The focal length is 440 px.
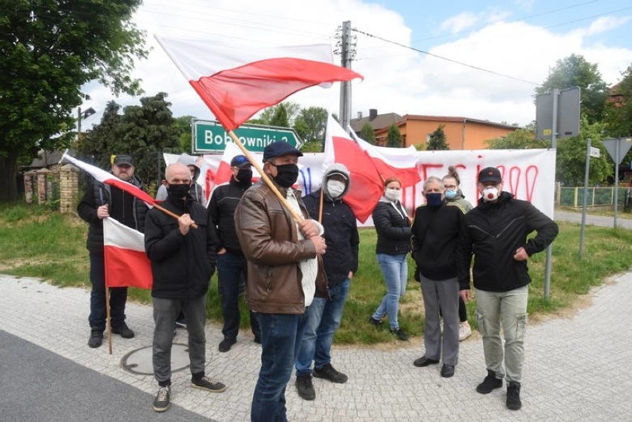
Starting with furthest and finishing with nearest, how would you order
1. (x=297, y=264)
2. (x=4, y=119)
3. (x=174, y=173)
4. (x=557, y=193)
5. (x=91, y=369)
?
(x=557, y=193), (x=4, y=119), (x=91, y=369), (x=174, y=173), (x=297, y=264)

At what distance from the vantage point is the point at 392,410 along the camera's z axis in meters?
3.54

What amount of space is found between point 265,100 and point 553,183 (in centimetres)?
490

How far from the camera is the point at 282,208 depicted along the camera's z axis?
279 cm

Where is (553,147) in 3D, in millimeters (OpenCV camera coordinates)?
(3405, -914, 6301)

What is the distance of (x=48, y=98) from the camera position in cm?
1753

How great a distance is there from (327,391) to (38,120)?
17.9m

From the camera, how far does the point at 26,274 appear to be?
8406 mm

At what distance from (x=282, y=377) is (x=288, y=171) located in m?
1.33

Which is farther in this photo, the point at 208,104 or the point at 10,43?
the point at 10,43

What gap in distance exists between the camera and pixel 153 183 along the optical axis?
13.7m

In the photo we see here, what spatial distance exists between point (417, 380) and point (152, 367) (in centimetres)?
256

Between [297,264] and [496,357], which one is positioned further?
[496,357]

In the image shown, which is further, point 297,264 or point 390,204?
point 390,204

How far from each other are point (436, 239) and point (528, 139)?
33.3m

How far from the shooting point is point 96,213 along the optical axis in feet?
15.6

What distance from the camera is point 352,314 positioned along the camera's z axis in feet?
18.8

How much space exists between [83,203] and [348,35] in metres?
14.0

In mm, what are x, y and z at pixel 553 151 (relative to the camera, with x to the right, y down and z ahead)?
(3375, -845, 6266)

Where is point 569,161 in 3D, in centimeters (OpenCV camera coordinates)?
(1698, -333, 2948)

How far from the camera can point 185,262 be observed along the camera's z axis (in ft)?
12.0

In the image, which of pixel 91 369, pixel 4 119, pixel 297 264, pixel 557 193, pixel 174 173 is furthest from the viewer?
pixel 557 193

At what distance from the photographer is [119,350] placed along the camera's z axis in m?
4.76
